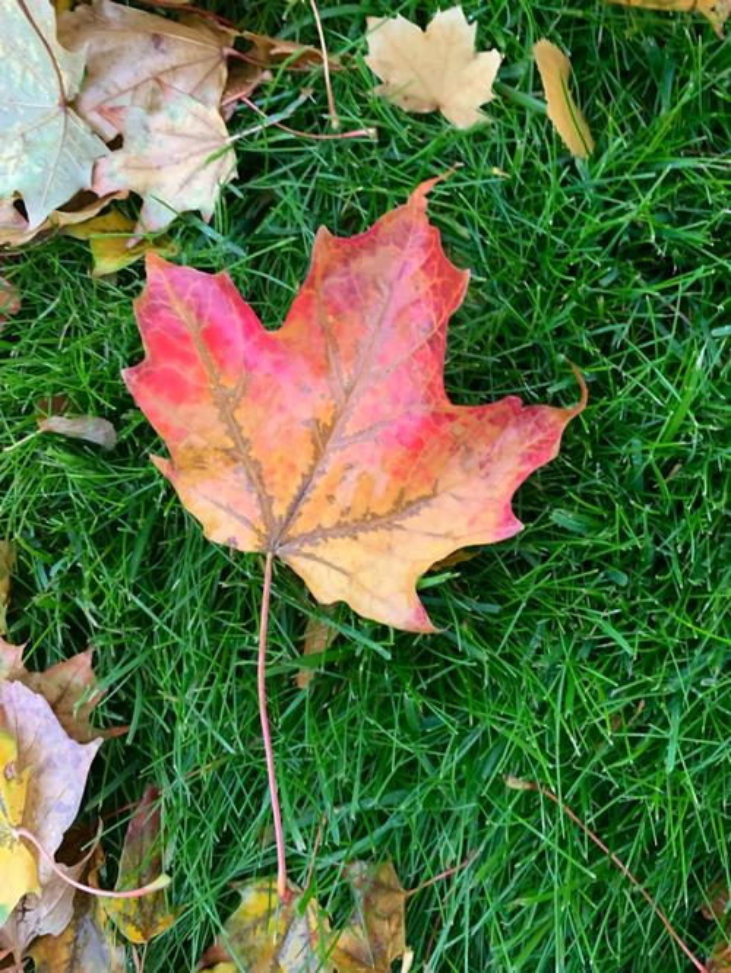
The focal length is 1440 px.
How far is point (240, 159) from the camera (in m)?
0.414
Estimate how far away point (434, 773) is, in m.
0.402
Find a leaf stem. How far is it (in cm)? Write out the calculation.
Position in the image: (265, 729)
Opposite edges: (268, 551), (282, 902)
Apparent size = sqrt((282 - 268)^2 + (902 - 551)^2) = 351 px
Physical size ≈ 9.2 cm
Depth = focal length * physical size / apparent size = 1440 * 9.2 / 351 = 37.7 cm
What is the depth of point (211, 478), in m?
0.370
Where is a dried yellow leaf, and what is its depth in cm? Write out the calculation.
Position in the image: (562, 100)
Opposite edges: (543, 41), (582, 158)
Apparent size = sqrt((582 - 543)^2 + (158 - 41)^2) = 123 px
Physical size ≈ 3.4 cm
Depth = focal length * physical size / apparent size = 1440 * 3.4 / 123 = 39.8 cm
